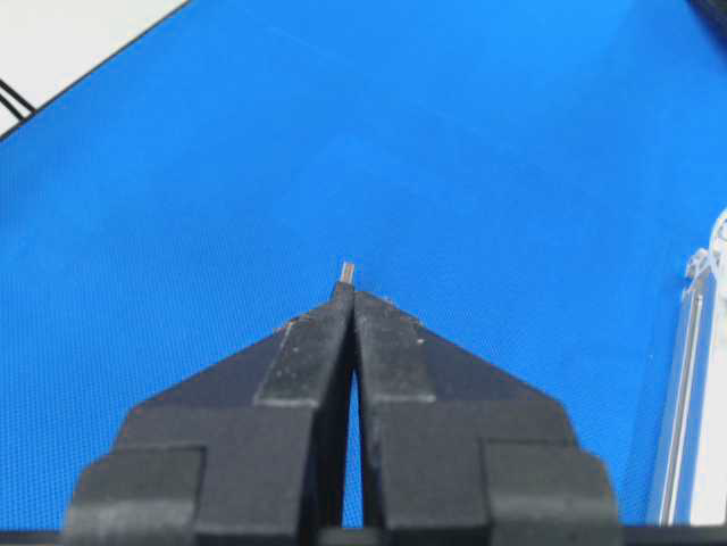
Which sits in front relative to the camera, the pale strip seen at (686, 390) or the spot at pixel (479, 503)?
The spot at pixel (479, 503).
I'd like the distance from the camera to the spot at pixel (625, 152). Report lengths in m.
About 0.392m.
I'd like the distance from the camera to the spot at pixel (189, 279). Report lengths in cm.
About 27.5cm.
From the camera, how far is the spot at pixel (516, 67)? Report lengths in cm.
About 42.1cm.
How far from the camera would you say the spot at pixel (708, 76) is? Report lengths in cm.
About 46.5cm.
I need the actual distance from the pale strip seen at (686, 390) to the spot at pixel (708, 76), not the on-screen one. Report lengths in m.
About 0.268m.
